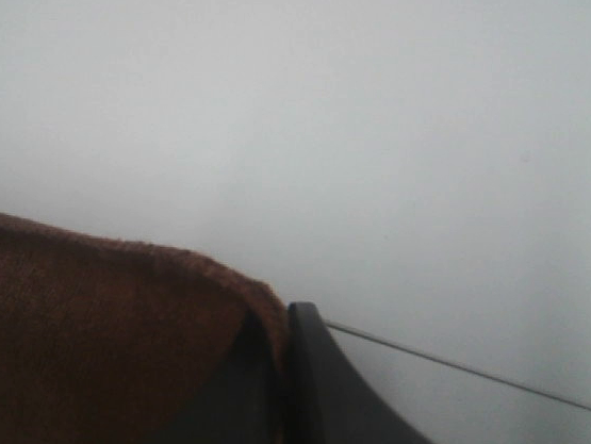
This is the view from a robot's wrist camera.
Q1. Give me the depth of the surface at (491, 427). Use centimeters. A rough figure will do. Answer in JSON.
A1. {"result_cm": 18}

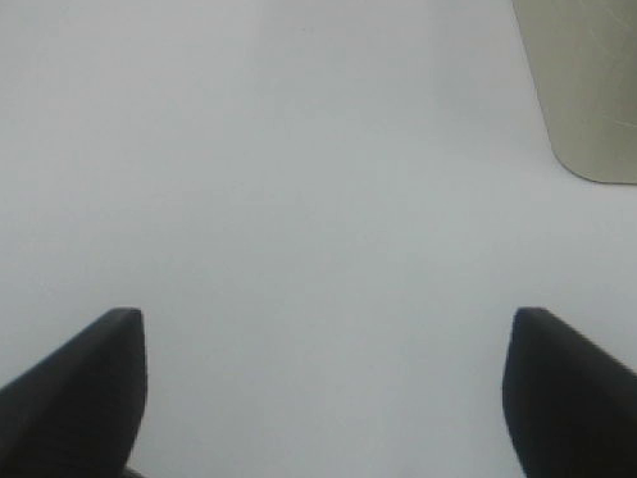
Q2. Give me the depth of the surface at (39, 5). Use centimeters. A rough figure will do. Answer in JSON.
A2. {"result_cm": 52}

